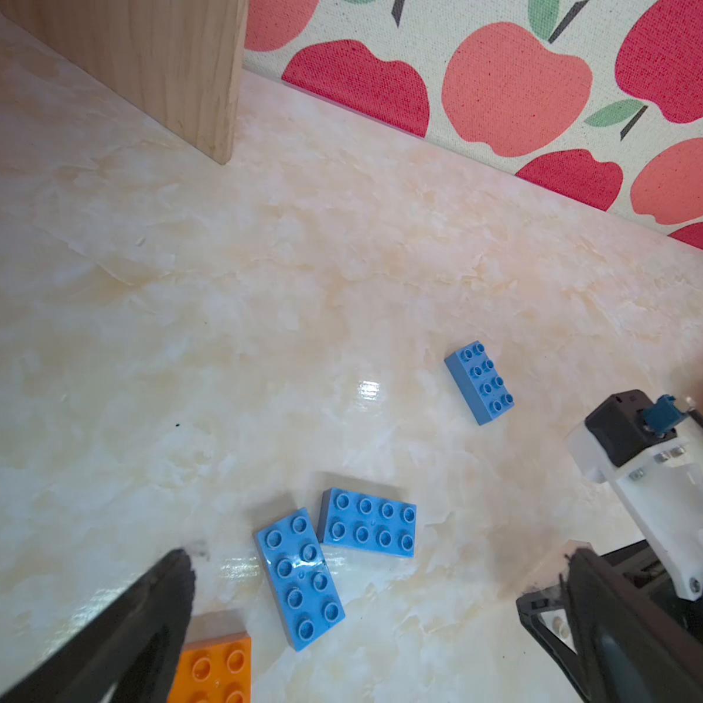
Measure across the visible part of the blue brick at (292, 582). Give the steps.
Actual span ≈ 3.2 cm
Endpoints: (273, 589), (327, 570)
Span in pixels = √((327 - 273)² + (589 - 570)²) = 57 px
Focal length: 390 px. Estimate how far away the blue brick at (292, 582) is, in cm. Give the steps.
Distance from the camera = focal length · actual span / span in pixels = 390 · 3.2 / 57 = 21.9 cm
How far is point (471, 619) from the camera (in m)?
0.280
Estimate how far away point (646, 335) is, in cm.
51.5
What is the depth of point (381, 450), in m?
0.303
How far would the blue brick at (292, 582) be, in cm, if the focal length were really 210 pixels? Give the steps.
Distance from the camera = focal length · actual span / span in pixels = 210 · 3.2 / 57 = 11.8 cm
